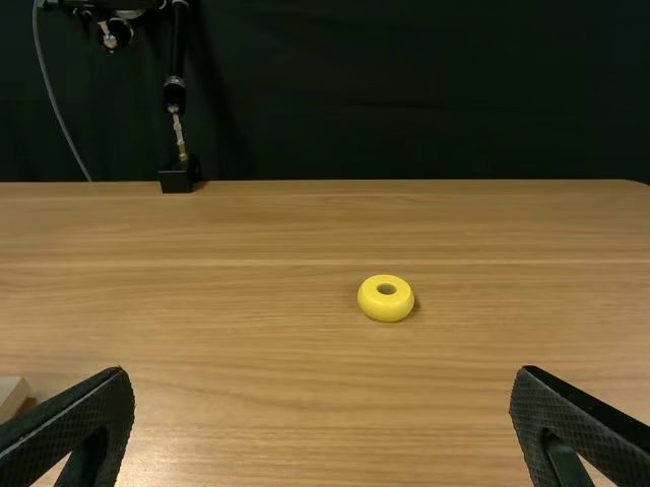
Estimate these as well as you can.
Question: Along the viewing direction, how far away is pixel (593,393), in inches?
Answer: Looks like 10.7 inches.

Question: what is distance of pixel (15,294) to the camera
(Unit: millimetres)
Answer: 384 millimetres or so.

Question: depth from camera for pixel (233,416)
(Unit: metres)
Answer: About 0.263 metres.

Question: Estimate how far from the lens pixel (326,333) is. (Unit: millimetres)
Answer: That's 330 millimetres.

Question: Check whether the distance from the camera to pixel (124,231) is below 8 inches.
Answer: No

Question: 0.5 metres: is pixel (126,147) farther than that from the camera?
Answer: Yes

